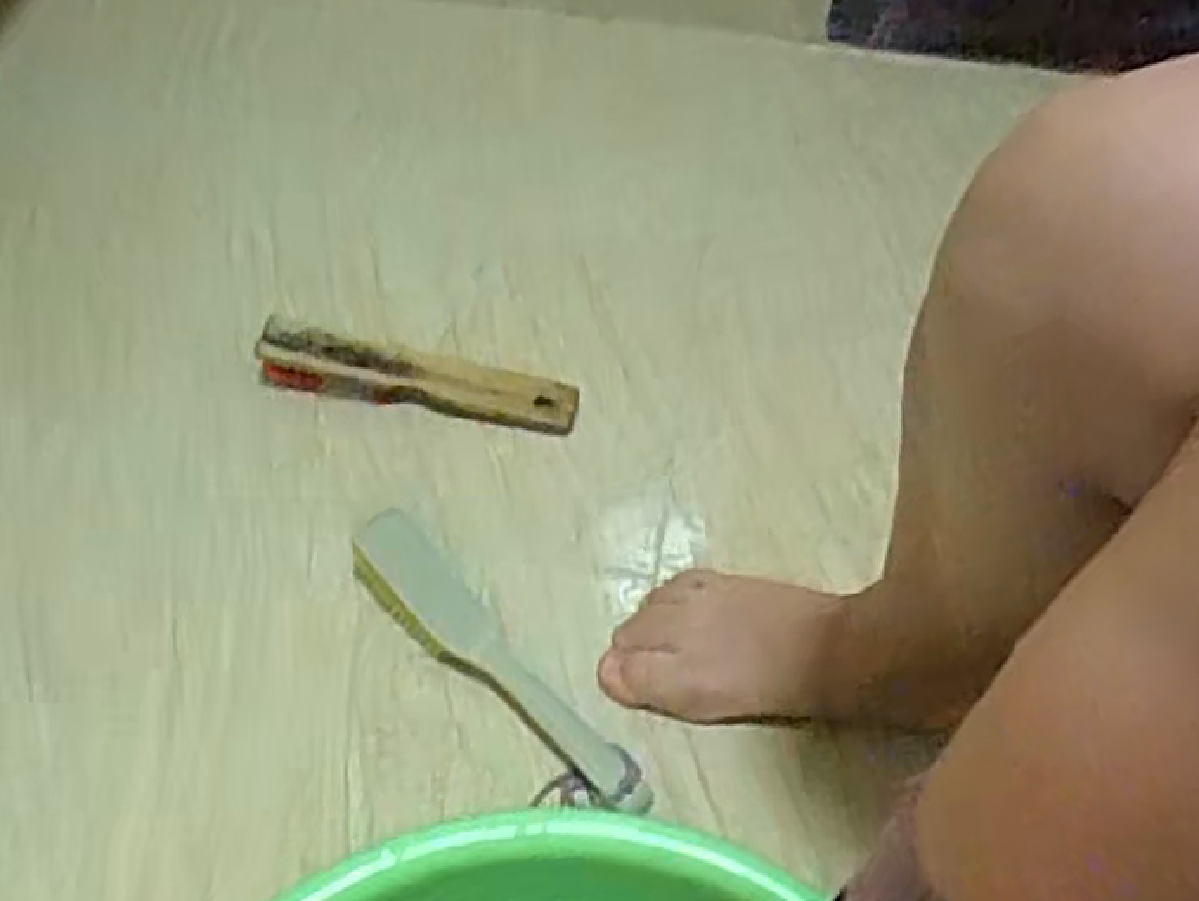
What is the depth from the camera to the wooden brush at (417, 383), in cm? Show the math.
Edge pixels: (255, 346), (576, 419)
Physical size across the line of sight ≈ 22.3 cm
Size in pixels = √((576 − 255)² + (419 − 346)²) = 329 px
Focal length ≈ 1230 px
Distance = focal length × physical size / size in pixels = 1230 × 22.3 / 329 = 83.4 cm
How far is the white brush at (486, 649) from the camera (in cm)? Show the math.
Edge pixels: (367, 519), (635, 814)
Physical size across the line of sight ≈ 22.7 cm
Size in pixels = √((635 − 367)² + (814 − 519)²) = 399 px
Distance = focal length × physical size / size in pixels = 1230 × 22.7 / 399 = 70.0 cm
